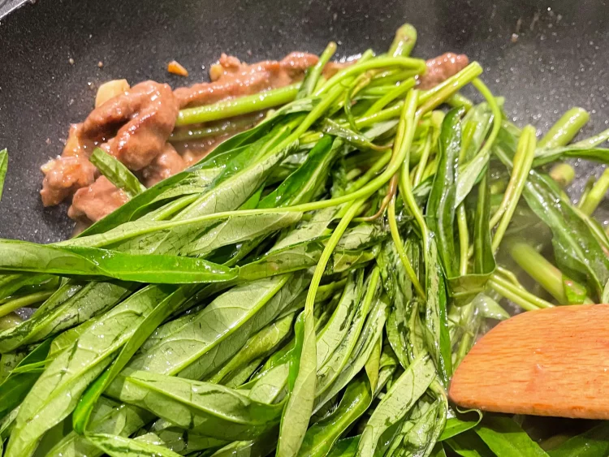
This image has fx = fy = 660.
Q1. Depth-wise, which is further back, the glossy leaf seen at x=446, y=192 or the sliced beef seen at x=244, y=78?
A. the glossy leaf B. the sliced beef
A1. B

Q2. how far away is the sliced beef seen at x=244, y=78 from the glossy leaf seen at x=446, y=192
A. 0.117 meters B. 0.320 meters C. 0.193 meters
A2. A

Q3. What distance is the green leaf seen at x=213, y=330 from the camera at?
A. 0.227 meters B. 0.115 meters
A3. A

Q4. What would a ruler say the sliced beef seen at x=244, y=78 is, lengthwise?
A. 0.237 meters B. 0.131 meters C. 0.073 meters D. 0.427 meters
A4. C

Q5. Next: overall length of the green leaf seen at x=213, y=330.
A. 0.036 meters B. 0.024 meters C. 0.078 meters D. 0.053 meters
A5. C

